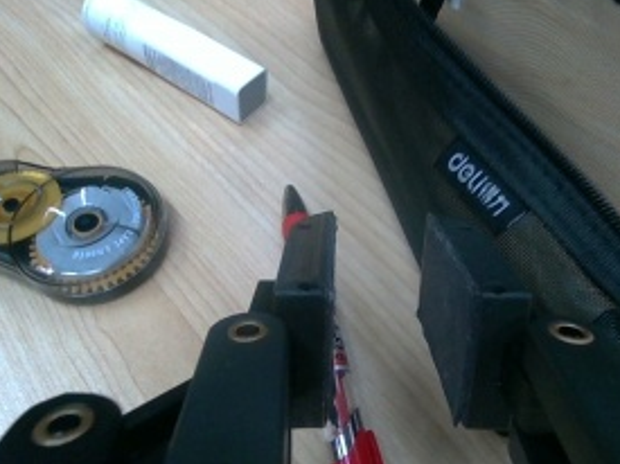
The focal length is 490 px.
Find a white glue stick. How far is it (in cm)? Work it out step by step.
Position in the image: (174, 50)
Endpoints: (85, 2), (261, 101)
Size in the image = √((261 - 85)² + (101 - 2)²) = 202 px
True size ≈ 9.1 cm
Depth = focal length × true size / size in the image = 490 × 9.1 / 202 = 22.1 cm
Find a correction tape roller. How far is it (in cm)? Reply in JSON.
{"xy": [66, 228], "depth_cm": 15.8}
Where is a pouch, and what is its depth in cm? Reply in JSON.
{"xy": [578, 134], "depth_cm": 22.3}
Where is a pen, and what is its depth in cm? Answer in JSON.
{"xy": [357, 462], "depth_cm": 13.0}
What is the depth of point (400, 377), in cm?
15.2
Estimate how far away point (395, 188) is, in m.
0.166
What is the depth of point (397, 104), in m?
0.136
